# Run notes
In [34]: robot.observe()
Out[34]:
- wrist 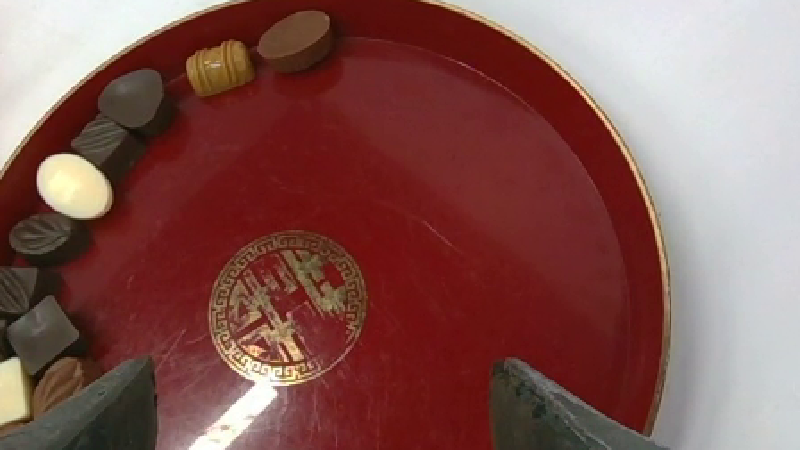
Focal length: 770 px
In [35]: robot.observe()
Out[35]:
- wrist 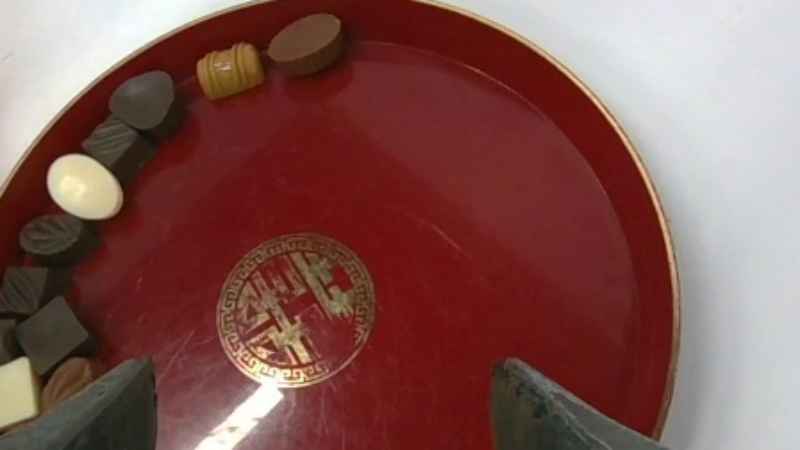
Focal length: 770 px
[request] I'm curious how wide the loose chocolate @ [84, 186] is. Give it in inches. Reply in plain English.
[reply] 1.1 inches
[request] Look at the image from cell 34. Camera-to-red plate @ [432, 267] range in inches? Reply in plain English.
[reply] 12.7 inches.
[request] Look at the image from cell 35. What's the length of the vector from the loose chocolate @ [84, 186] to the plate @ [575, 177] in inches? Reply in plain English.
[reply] 8.6 inches
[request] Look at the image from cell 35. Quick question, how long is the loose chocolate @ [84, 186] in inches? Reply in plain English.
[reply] around 1.6 inches
